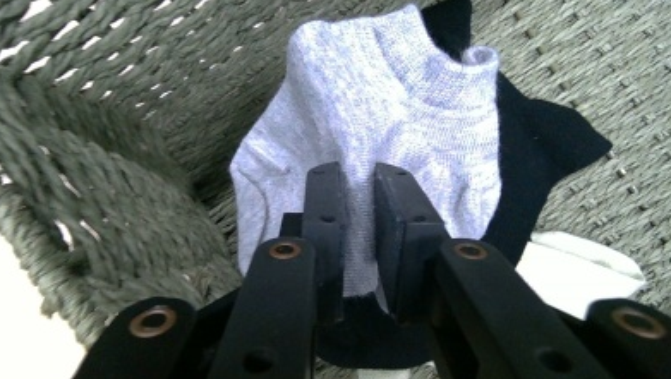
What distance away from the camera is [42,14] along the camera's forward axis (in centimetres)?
9.2

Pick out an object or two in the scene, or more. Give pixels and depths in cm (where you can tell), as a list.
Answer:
- light grey knitted ankle sock [380,100]
- black fabric sock [534,151]: 17.3 cm

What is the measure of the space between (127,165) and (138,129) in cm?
3.2

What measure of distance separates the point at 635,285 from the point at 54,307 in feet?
0.77

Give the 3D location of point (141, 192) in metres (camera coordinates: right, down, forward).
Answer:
(-0.069, 0.001, 0.131)

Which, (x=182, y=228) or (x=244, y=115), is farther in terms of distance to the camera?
(x=244, y=115)

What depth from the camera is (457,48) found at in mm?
171

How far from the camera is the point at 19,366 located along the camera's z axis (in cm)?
19.5

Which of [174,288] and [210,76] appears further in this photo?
[210,76]

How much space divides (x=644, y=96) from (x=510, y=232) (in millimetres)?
100

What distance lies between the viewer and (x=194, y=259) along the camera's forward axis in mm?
135

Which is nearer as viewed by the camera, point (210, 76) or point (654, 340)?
point (654, 340)

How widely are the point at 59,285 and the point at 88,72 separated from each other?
7.6cm

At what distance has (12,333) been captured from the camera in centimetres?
19.5

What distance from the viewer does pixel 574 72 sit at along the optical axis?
0.614 feet

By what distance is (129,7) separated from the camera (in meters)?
0.11

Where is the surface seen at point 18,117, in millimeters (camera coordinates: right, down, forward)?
(-82, -19, 94)

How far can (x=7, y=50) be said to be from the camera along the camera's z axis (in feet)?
0.31
